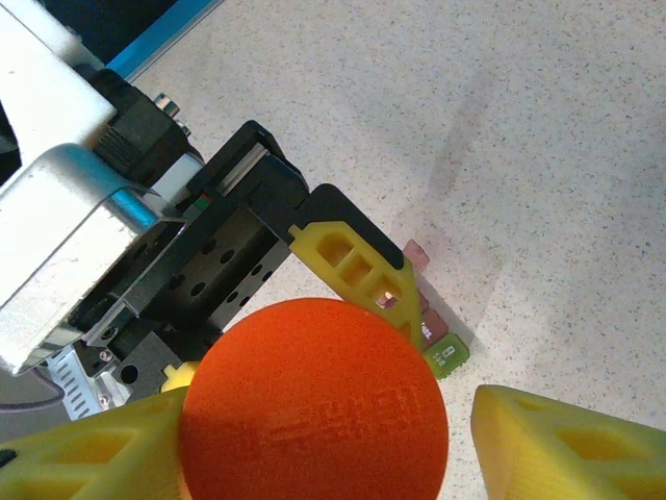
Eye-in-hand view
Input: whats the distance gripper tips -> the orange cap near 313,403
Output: 2.2 centimeters
